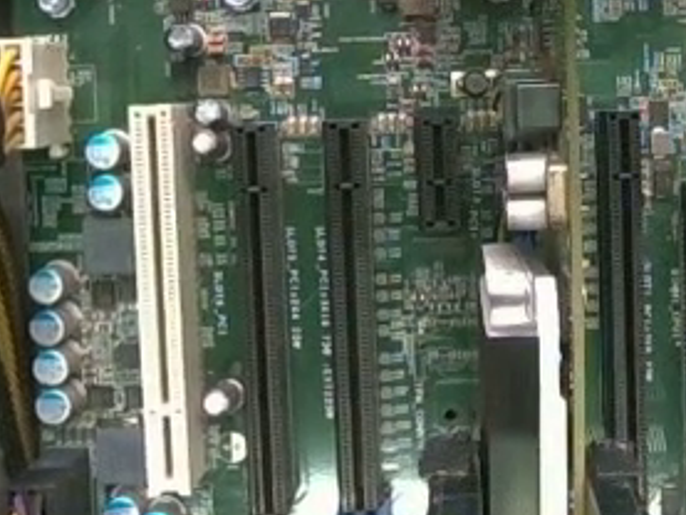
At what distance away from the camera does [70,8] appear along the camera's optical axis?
0.743ft

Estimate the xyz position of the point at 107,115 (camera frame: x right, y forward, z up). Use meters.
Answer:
(-0.053, 0.229, 0.033)

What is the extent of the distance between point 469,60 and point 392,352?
69 mm

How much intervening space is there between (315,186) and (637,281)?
77 mm

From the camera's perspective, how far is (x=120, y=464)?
0.24 m

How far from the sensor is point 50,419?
0.772 ft

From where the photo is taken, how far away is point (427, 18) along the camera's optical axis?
21.7cm

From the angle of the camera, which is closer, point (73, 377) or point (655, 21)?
point (655, 21)

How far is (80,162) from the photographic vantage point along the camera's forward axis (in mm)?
231

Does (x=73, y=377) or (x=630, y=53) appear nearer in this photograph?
(x=630, y=53)

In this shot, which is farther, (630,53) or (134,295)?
(134,295)

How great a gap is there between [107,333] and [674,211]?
133 mm

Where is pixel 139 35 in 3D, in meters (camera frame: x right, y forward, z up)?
(-0.046, 0.226, 0.051)

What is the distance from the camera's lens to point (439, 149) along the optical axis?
0.719 feet

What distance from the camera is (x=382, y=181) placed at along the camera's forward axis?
22.4 centimetres

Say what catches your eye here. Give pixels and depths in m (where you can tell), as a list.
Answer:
- motherboard [360,33]: 0.220 m
- gpu [528,330]

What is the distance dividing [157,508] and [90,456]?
20mm

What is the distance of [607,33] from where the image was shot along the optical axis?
0.21m
